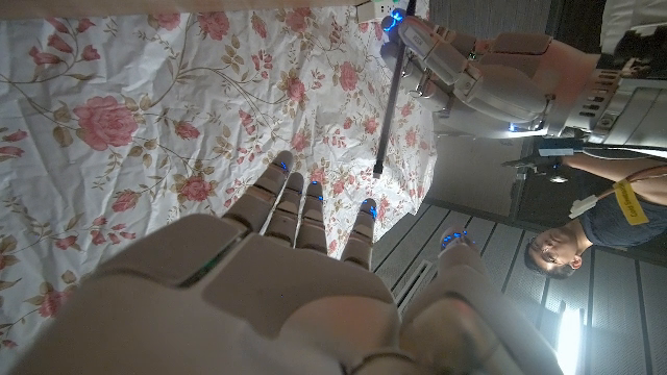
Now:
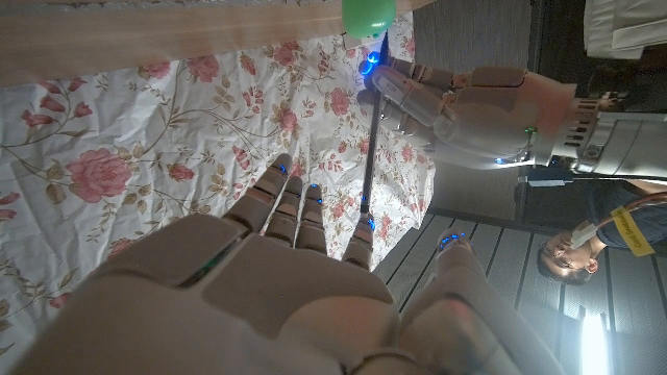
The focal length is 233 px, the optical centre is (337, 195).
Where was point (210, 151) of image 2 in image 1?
[216, 112]
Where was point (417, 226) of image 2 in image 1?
[413, 212]
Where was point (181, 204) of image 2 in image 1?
[186, 162]
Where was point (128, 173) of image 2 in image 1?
[134, 125]
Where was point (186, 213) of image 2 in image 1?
[189, 172]
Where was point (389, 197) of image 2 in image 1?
[389, 179]
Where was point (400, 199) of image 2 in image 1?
[400, 183]
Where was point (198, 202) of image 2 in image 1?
[202, 162]
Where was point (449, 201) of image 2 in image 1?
[446, 193]
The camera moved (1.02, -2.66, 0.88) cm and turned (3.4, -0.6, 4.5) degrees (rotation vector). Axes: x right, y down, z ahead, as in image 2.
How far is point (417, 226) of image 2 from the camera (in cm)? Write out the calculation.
Same point in image 1: (413, 212)
Lens distortion: small
Corrected for the turn = (413, 212) rotated by (-3.4, 0.6, -4.5) degrees = (418, 220)
Parallax in y = 220 - 226 = -6 px, too small to triangulate
Estimated depth ≈ 121.2 cm
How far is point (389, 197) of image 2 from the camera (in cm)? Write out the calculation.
Same point in image 1: (389, 179)
Lens distortion: small
Corrected for the turn = (389, 179) rotated by (-3.4, 0.6, -4.5) degrees = (391, 189)
Parallax in y = 189 - 197 = -8 px, too small to triangulate
Estimated depth ≈ 97.5 cm
